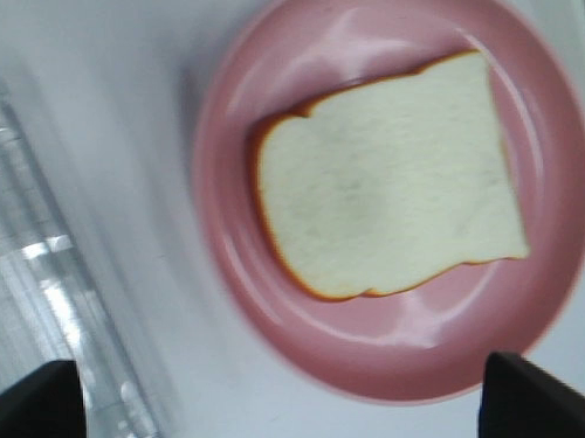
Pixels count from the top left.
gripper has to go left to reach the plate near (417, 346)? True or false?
false
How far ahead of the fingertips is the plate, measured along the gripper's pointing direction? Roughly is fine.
0.17 meters
